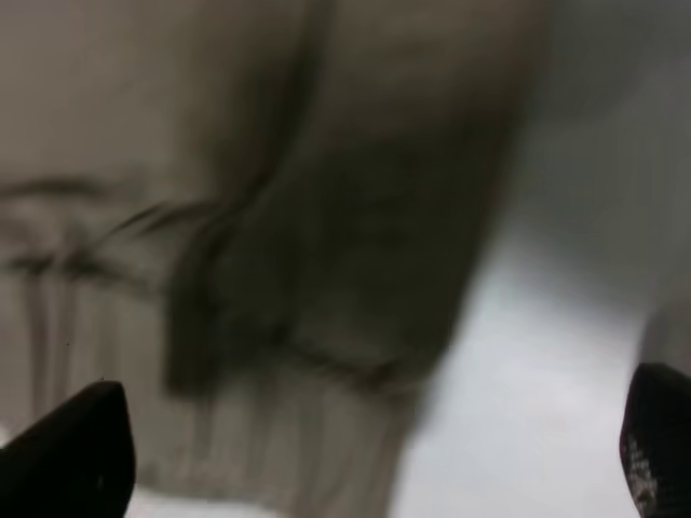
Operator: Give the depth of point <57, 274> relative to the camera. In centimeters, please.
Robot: 15.9 cm
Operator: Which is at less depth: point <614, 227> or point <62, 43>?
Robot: point <614, 227>
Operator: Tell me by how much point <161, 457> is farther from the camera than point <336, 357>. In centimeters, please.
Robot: 2.6 cm
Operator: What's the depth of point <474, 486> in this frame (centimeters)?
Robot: 13.6 cm
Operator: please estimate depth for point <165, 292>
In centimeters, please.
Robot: 14.9 cm
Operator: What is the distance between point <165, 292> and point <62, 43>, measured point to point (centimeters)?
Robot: 5.8 cm
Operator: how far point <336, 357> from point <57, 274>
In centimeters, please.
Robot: 7.2 cm
